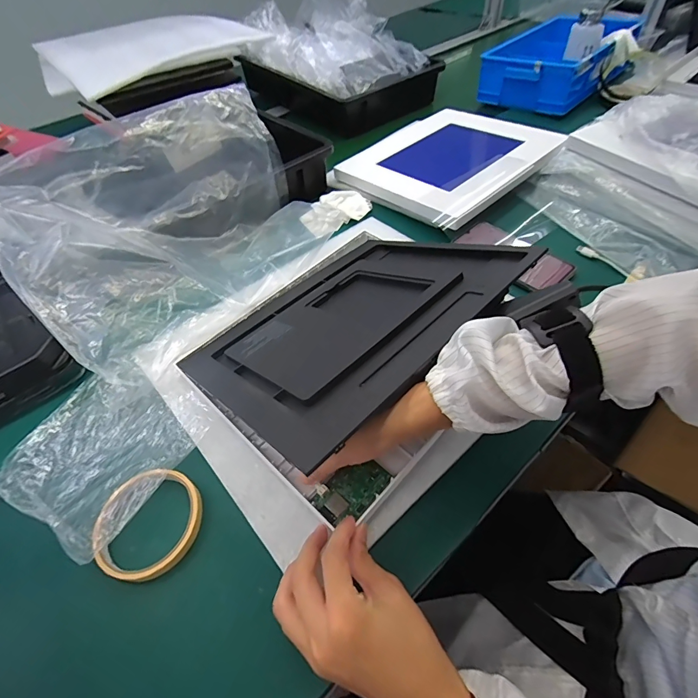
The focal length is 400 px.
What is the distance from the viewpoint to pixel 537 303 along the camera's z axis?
0.316 meters

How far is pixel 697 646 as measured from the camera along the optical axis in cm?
29.8

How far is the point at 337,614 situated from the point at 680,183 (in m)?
0.606

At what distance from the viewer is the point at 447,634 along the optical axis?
0.481 metres

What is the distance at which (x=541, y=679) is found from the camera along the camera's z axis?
1.312ft

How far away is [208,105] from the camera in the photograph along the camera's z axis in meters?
0.493

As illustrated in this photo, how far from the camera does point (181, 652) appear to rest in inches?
11.99

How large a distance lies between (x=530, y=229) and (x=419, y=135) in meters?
0.378

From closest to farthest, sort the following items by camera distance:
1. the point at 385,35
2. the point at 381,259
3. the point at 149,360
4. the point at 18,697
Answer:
the point at 18,697
the point at 149,360
the point at 381,259
the point at 385,35

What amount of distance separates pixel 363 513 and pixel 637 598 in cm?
28.8

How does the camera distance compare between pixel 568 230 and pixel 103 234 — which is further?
pixel 568 230

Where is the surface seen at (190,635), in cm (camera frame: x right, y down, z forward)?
(-12.1, 22.0, 31.0)

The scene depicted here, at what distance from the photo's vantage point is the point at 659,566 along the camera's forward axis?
42.3cm

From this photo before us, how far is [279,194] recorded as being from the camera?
605 millimetres

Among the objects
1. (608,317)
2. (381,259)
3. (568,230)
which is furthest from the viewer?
(568,230)

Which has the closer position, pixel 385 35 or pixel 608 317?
pixel 608 317

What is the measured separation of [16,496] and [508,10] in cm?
151.4

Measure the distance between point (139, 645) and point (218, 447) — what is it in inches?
6.14

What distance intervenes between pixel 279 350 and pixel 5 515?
0.287 meters

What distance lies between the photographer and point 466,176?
1.870 ft

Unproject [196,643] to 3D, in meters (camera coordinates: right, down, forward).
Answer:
(-0.116, 0.223, 0.307)

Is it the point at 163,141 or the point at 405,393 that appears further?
the point at 163,141

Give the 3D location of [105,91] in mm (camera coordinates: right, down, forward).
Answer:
(-358, -379, 576)
